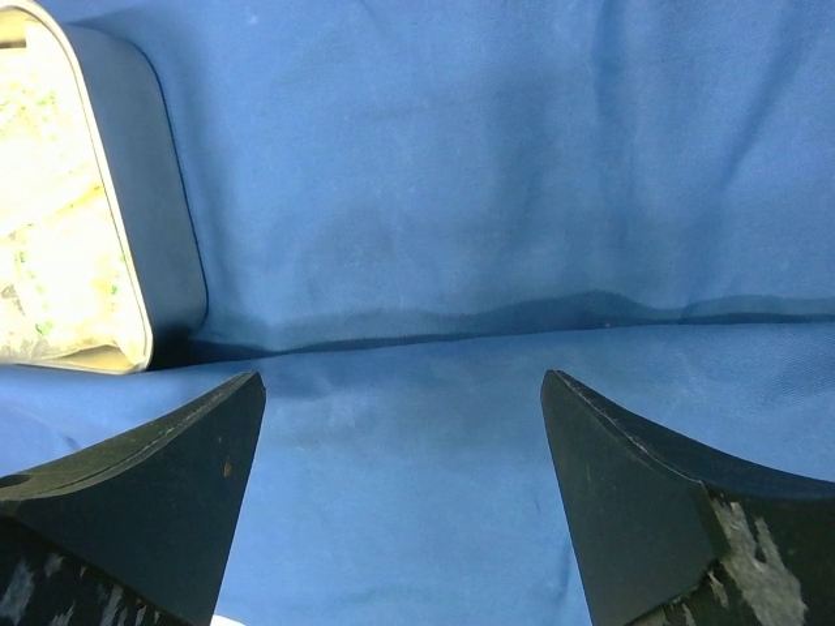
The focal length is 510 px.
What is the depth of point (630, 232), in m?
0.18
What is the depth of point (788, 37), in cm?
15.0
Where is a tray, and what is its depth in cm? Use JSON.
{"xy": [131, 222], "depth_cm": 20.9}
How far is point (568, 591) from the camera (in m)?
0.24
